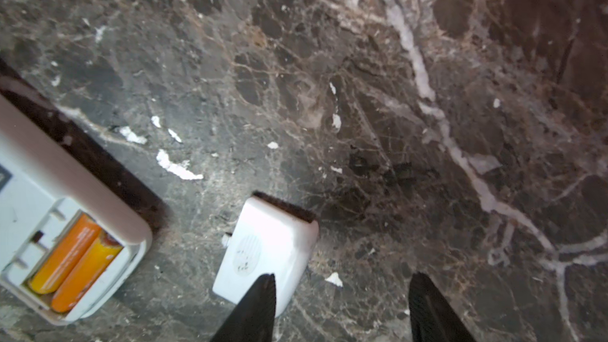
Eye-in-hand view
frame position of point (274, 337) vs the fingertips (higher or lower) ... lower
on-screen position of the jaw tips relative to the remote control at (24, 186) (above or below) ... below
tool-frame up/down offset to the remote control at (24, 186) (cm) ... 2.7 up
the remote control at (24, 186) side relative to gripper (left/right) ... left
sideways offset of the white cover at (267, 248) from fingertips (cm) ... 3.0 to the left
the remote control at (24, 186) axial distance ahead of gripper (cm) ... 2.2
